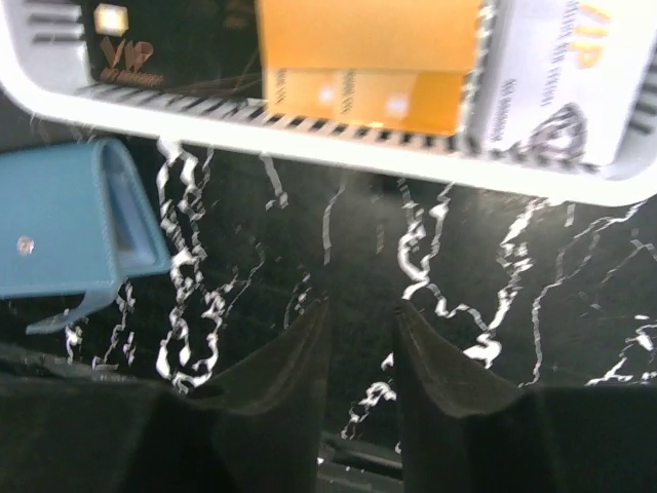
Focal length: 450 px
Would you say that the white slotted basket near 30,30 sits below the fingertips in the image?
No.

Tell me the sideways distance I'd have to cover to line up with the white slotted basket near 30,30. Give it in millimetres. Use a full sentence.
Relative to the jaws, the side-to-side position of the white slotted basket near 30,30 is 133 millimetres to the left.

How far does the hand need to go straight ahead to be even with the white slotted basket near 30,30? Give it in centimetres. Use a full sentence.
The forward distance from the fingertips along the approach axis to the white slotted basket near 30,30 is 10.4 centimetres.

